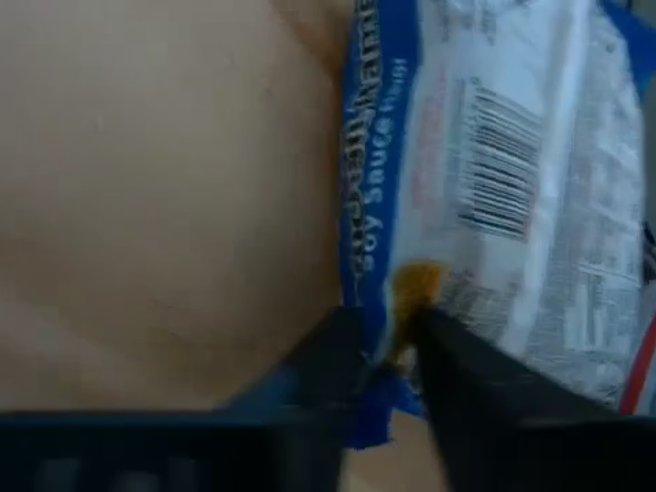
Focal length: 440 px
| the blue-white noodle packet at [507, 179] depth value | 9.1 cm. |
